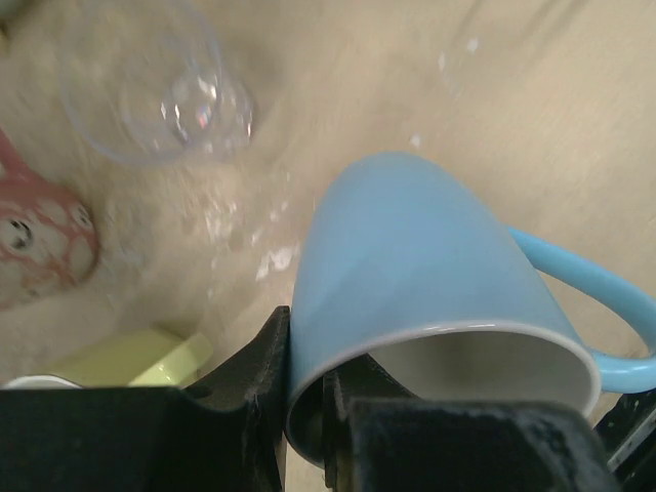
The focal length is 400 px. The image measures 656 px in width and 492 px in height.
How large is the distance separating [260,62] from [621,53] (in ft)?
0.782

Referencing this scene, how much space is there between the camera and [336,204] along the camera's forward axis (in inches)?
5.48

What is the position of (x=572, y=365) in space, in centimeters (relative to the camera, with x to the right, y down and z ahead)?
(6.4, 3.1, 10.6)

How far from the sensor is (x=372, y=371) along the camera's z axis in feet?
0.282

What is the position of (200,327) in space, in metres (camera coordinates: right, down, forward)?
(-0.100, 0.059, 0.301)

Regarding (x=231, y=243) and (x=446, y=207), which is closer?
(x=446, y=207)

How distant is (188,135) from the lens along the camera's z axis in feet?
0.932

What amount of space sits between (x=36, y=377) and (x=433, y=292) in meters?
0.202

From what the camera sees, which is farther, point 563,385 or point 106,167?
point 106,167

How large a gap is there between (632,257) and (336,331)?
0.273m

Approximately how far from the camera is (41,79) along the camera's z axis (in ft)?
0.942

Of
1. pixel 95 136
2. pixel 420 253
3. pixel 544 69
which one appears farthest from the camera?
pixel 95 136

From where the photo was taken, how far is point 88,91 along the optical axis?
11.24 inches

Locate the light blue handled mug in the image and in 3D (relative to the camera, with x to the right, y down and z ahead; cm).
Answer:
(410, 267), at (1.9, 0.4, 9.7)

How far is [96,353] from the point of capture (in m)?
0.226

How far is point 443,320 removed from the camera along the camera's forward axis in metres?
0.082

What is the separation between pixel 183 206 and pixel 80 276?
0.090 metres

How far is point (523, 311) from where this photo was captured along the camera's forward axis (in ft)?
0.284
